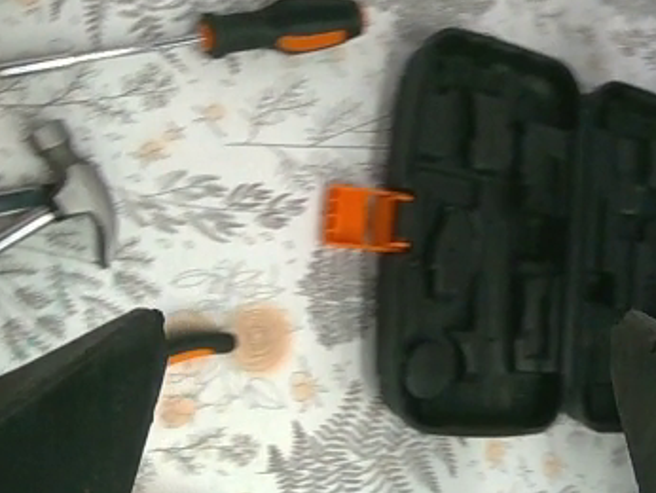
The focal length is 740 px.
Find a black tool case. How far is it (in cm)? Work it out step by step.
Location: (552, 215)
Edges: (531, 430), (558, 62)
Size in pixels = sqrt((558 - 531)^2 + (430 - 62)^2) = 369 px
Actual size: about 25.1 cm
Depth = focal length * actual size / size in pixels = 740 * 25.1 / 369 = 50.3 cm
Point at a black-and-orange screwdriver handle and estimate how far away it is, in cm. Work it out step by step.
Location: (298, 25)
Edges: (198, 30), (364, 22)
Size in pixels = sqrt((364 - 198)^2 + (30 - 22)^2) = 166 px
Actual size: about 9.4 cm
Depth = focal length * actual size / size in pixels = 740 * 9.4 / 166 = 41.9 cm
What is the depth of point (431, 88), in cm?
45.6
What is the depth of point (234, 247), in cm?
41.0
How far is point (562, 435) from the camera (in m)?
0.54
